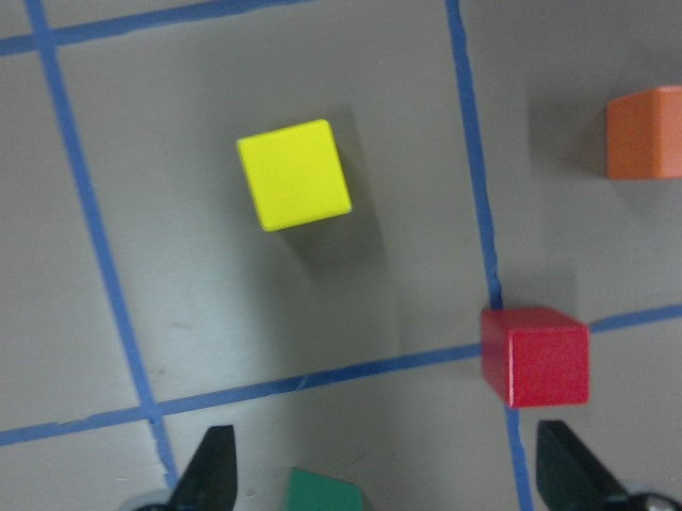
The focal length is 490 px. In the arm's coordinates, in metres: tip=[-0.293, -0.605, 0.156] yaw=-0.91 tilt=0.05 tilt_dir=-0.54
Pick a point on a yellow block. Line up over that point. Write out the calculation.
Yellow block: at (292, 165)
Where the gripper would land: (353, 321)
Gap right in the picture ≈ -0.033 m
Gap up in the picture ≈ 0.096 m
Picture right, in the arm's axes = (cos(yaw), sin(yaw)) = (cos(-0.91), sin(-0.91)) = (0.614, -0.790)
Picture up, in the arm's axes = (-sin(yaw), cos(yaw)) = (0.790, 0.614)
Move = gap right × picture right + gap up × picture up = -0.033 × (0.614, -0.790) + 0.096 × (0.790, 0.614) = (0.056, 0.085) m
New position = tip + move = (-0.293, -0.605) + (0.056, 0.085) = (-0.237, -0.520) m
Distance to move = √(0.056² + 0.085²) = 0.102 m
Lined up before the move (within 0.02 m)? 0.102 ≥ 0.02, so no
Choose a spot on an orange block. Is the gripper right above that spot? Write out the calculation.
Orange block: at (643, 119)
Where the gripper would land: (353, 321)
Gap right in the picture ≈ 0.163 m
Gap up in the picture ≈ 0.119 m
Picture right, in the arm's axes = (cos(yaw), sin(yaw)) = (cos(-0.91), sin(-0.91)) = (0.614, -0.790)
Picture up, in the arm's axes = (-sin(yaw), cos(yaw)) = (0.790, 0.614)
Move = gap right × picture right + gap up × picture up = 0.163 × (0.614, -0.790) + 0.119 × (0.790, 0.614) = (0.194, -0.056) m
New position = tip + move = (-0.293, -0.605) + (0.194, -0.056) = (-0.099, -0.661) m
Distance to move = √(0.194² + (-0.056)²) = 0.202 m
Lined up (within 0.02 m)? 0.202 ≥ 0.02, so no
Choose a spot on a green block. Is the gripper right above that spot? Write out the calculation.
Green block: at (313, 492)
Where the gripper would land: (353, 321)
Gap right in the picture ≈ -0.029 m
Gap up in the picture ≈ -0.111 m
Picture right, in the arm's axes = (cos(yaw), sin(yaw)) = (cos(-0.91), sin(-0.91)) = (0.614, -0.790)
Picture up, in the arm's axes = (-sin(yaw), cos(yaw)) = (0.790, 0.614)
Move = gap right × picture right + gap up × picture up = -0.029 × (0.614, -0.790) + (-0.111) × (0.790, 0.614) = (-0.105, -0.045) m
New position = tip + move = (-0.293, -0.605) + (-0.105, -0.045) = (-0.398, -0.650) m
Distance to move = √((-0.105)² + (-0.045)²) = 0.114 m
Lined up (within 0.02 m)? 0.114 ≥ 0.02, so no
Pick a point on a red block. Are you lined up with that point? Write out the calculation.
Red block: at (536, 348)
Where the gripper would land: (353, 321)
Gap right in the picture ≈ 0.102 m
Gap up in the picture ≈ -0.009 m
Picture right, in the arm's axes = (cos(yaw), sin(yaw)) = (cos(-0.91), sin(-0.91)) = (0.614, -0.790)
Picture up, in the arm's axes = (-sin(yaw), cos(yaw)) = (0.790, 0.614)
Move = gap right × picture right + gap up × picture up = 0.102 × (0.614, -0.790) + (-0.009) × (0.790, 0.614) = (0.056, -0.086) m
New position = tip + move = (-0.293, -0.605) + (0.056, -0.086) = (-0.237, -0.691) m
Distance to move = √(0.056² + (-0.086)²) = 0.103 m
Lined up (within 0.02 m)? 0.103 ≥ 0.02, so no
